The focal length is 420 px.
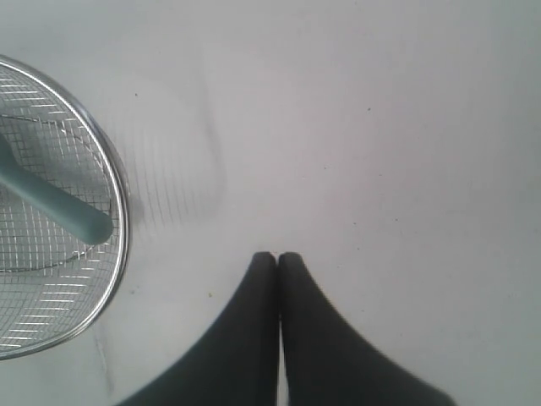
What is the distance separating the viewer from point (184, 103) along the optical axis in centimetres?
28.5

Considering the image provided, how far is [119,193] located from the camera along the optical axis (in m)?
0.241

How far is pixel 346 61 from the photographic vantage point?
0.259 meters

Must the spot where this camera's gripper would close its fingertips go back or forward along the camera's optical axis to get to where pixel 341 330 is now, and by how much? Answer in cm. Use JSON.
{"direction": "back", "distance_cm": 4.2}

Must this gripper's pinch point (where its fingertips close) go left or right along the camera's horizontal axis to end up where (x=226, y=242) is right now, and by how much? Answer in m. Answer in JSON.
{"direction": "left", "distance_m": 0.033}

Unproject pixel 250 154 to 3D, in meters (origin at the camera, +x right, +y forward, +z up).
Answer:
(-0.013, 0.283, 0.021)

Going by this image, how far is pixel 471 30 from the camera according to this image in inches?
9.58

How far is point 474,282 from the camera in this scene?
26.7 centimetres

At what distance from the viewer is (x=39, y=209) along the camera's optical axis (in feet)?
0.979

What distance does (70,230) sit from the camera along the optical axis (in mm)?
292

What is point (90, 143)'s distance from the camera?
0.305 metres

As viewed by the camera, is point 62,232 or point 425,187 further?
point 62,232

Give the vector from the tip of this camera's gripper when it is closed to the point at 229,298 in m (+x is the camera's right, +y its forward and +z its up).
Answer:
(-0.031, 0.187, -0.050)

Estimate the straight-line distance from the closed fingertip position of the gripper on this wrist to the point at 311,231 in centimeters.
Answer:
16.6

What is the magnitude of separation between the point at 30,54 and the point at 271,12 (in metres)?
0.177

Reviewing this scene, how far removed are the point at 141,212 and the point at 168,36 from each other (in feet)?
0.411

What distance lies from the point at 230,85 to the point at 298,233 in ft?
0.360

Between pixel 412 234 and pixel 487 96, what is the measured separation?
0.094 meters

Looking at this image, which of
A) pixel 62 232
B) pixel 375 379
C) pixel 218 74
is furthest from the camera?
pixel 62 232

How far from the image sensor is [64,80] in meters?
0.299

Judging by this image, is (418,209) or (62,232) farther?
(62,232)

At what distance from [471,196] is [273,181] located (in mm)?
124

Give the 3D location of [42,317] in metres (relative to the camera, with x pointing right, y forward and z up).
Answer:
(-0.182, 0.338, -0.107)

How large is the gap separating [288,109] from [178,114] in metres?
0.076

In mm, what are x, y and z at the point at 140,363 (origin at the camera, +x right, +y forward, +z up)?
(-102, 332, -141)

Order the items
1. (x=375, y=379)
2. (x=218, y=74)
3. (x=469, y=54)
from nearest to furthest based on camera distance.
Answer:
(x=375, y=379), (x=469, y=54), (x=218, y=74)

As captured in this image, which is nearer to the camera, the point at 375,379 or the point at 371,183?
the point at 375,379
